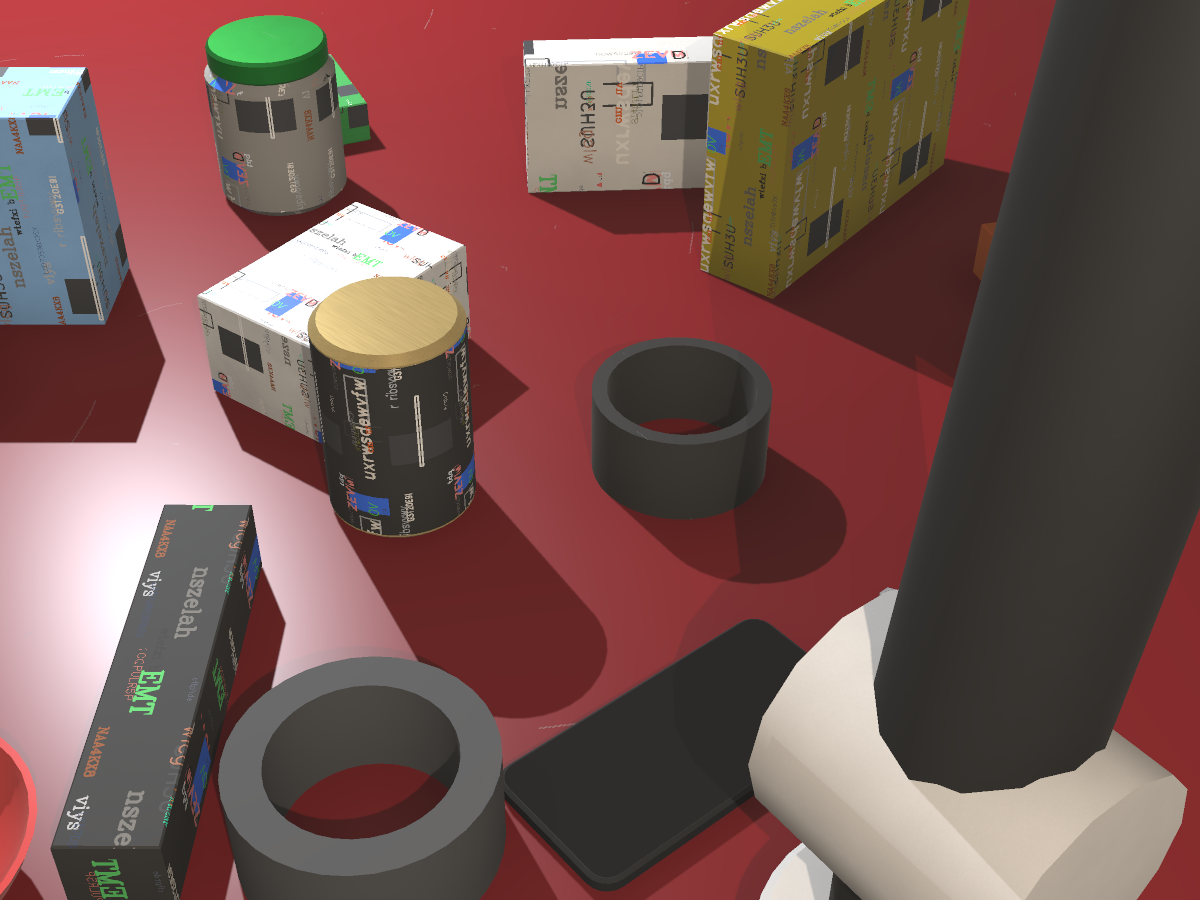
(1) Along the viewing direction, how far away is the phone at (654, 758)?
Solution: 65.7 cm
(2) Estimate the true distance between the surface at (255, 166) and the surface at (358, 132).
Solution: 12.1 cm
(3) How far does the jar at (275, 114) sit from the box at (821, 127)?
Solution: 33.4 cm
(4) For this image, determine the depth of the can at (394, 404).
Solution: 72.0 cm
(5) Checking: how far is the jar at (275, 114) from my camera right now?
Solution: 96.8 cm
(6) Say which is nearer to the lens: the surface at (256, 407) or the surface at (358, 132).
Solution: the surface at (256, 407)
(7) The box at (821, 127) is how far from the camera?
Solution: 90.7 cm
